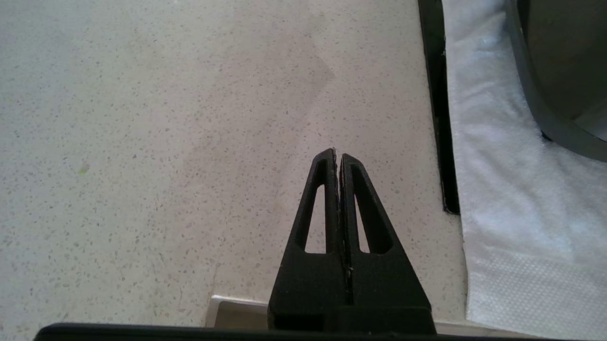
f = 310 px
the towel at (498, 189) distance from viewpoint = 324 mm
the spot at (42, 196) to the spot at (307, 271) depth separation = 236 mm
range to the spot at (224, 310) = 270 mm
